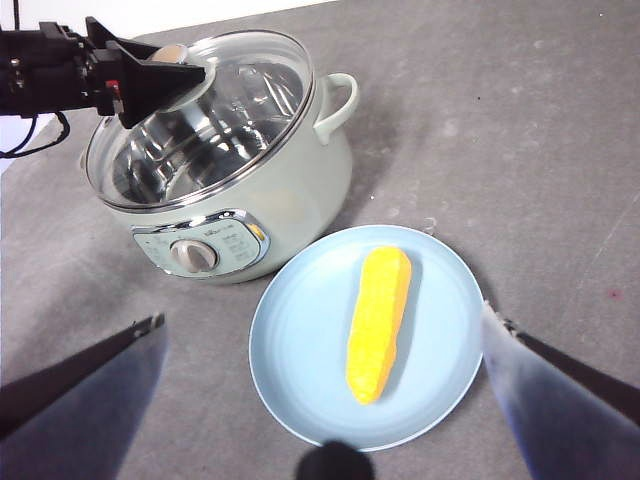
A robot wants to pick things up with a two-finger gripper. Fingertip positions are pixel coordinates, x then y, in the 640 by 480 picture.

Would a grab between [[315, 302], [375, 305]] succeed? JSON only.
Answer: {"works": false, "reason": "finger_hits_object"}

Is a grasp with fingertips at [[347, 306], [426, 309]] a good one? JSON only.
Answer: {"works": true}

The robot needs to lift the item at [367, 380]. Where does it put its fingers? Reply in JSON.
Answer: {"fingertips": [[348, 326], [415, 333]]}

